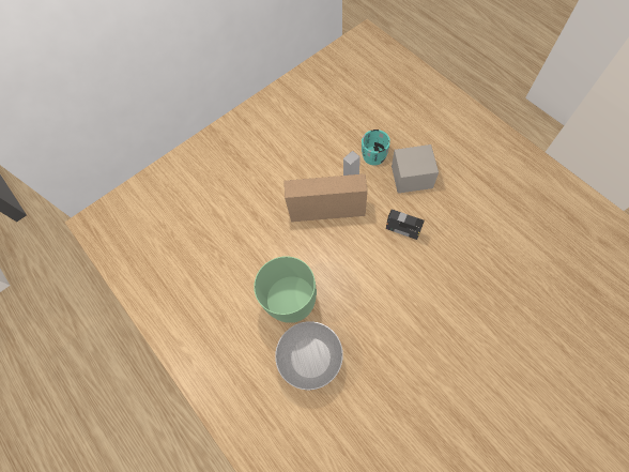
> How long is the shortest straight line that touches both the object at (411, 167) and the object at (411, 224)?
6.1 cm
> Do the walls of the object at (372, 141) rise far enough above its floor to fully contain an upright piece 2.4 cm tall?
Yes
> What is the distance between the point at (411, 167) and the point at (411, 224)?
11.0 cm
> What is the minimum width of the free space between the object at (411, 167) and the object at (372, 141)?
1.5 cm
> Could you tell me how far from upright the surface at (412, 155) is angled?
90 degrees
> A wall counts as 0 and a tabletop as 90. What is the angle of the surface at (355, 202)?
0 degrees
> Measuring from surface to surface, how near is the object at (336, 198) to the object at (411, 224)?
4.4 cm
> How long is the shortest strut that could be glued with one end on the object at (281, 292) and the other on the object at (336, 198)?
10.3 cm
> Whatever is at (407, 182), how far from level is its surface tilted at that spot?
89 degrees
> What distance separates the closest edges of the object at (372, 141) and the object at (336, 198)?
7.6 cm
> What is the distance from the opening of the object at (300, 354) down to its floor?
2.9 cm
